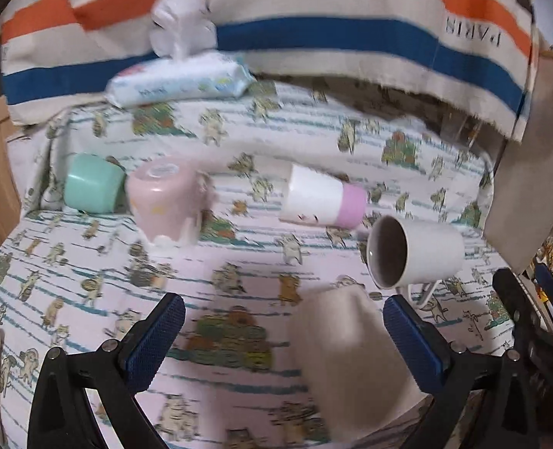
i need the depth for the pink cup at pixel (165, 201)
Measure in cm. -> About 21.3 centimetres.
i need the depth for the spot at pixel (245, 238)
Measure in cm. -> About 29.6 centimetres.
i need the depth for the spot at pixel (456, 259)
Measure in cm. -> About 22.2 centimetres.
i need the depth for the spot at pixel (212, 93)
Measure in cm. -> About 27.8 centimetres.
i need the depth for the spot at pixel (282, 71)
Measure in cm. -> About 33.9 centimetres.
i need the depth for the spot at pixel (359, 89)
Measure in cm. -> About 42.3 centimetres.
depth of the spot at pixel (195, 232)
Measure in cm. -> The depth is 26.6 centimetres.
